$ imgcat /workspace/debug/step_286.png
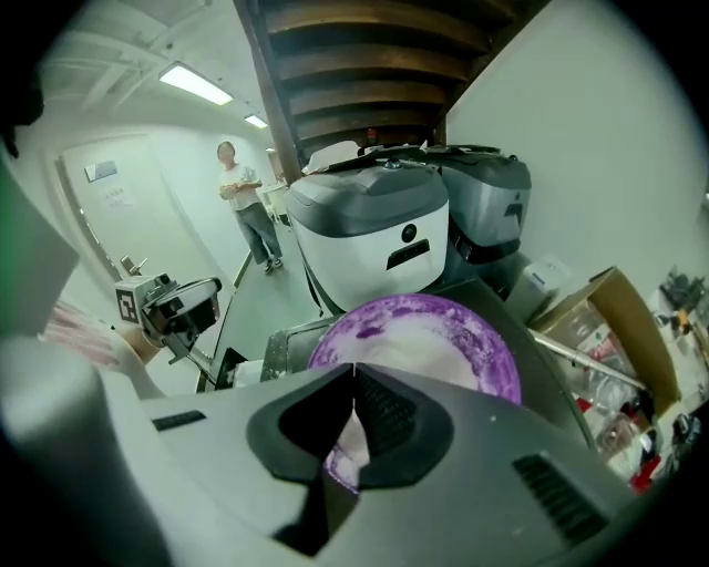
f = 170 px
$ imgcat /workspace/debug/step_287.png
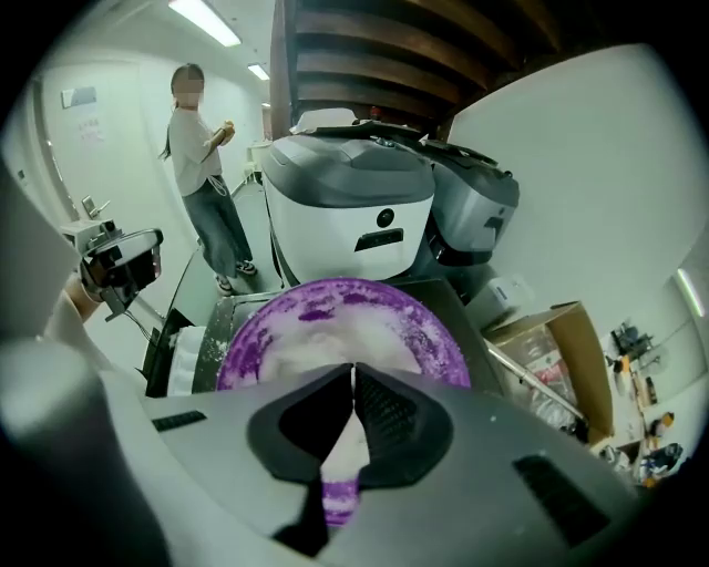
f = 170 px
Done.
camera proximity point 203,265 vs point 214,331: point 214,331
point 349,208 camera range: 35 cm
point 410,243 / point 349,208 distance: 27 cm
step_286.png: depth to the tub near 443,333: 17 cm
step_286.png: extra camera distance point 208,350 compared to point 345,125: 29 cm
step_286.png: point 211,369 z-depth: 124 cm
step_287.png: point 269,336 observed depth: 13 cm
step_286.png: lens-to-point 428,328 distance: 18 cm
